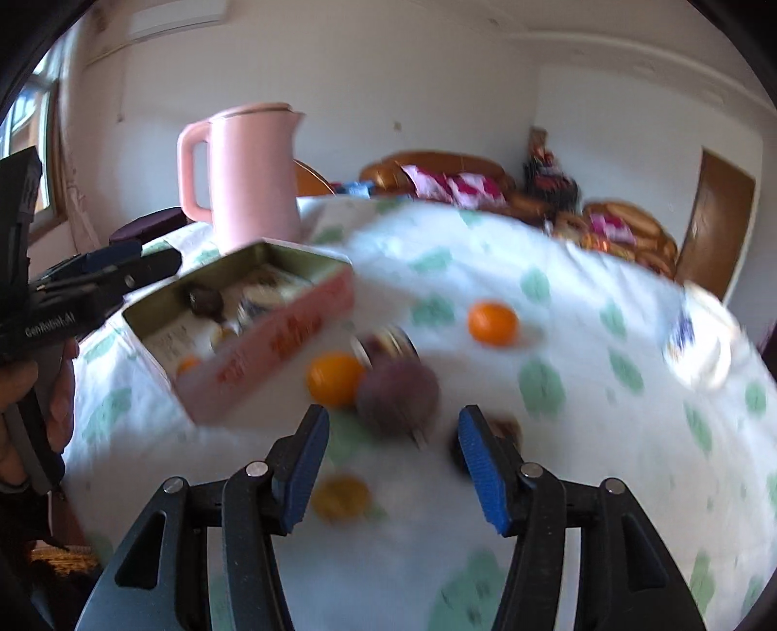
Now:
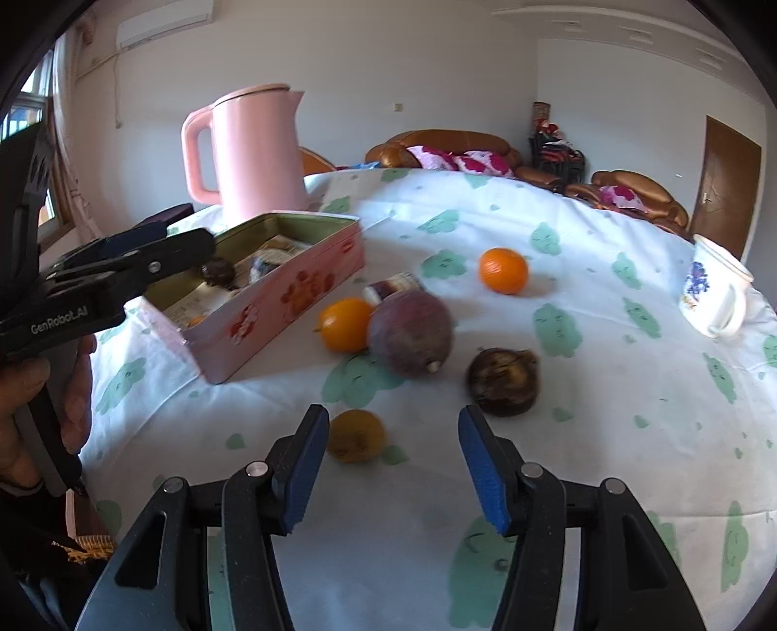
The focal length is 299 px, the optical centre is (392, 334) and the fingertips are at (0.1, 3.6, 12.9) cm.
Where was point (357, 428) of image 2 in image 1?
[343, 489]
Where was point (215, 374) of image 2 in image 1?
[201, 414]
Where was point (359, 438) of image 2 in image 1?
[344, 499]
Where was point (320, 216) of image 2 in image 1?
[311, 251]
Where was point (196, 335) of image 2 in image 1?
[183, 376]
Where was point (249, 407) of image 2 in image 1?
[237, 456]
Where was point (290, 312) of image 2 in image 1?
[277, 358]
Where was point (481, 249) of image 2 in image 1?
[470, 295]
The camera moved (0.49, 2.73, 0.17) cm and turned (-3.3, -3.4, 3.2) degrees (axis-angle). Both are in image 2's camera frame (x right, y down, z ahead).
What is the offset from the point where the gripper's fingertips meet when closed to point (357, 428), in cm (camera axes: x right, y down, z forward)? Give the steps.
Same point in image 1: (343, 489)
Lens distortion: too large to triangulate
Estimated depth ≈ 13.5 cm
Right of the camera ≈ -1.6 cm
Down from the camera ≈ 4.4 cm
From the fingertips = (right, down, depth) - fingertips = (-1.6, 4.4, 13.5) - (0.1, 3.6, 12.9) = (-1.7, 0.8, 0.6) cm
If I closed now, would that point be between the fingertips? yes
